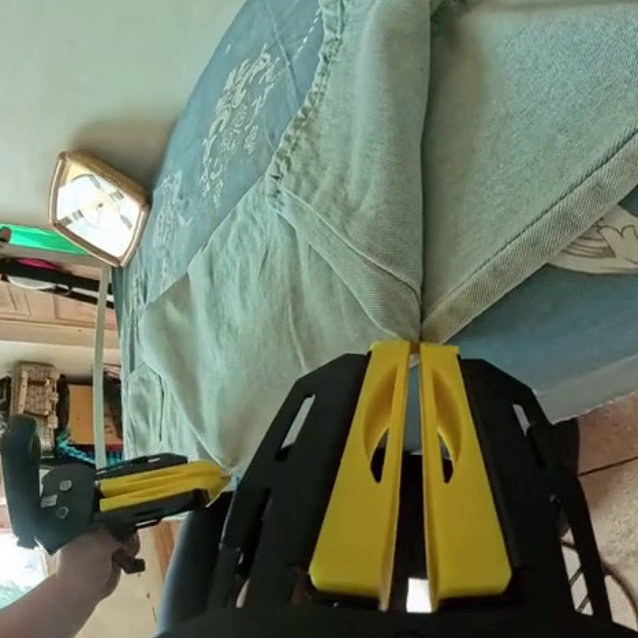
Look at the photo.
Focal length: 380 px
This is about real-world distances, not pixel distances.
Going straight from the point at (84,398) to the point at (157,351) covers 2.439m.
From the viewpoint, the point at (84,398) is farther than the point at (528,18) by approximately 2.349m.
The point at (241,242) sits 0.428m from the camera.
In camera coordinates, the point at (618,310) has a depth of 0.147m.
Of the point at (202,150) and the point at (157,351), the lower depth value goes to the point at (157,351).
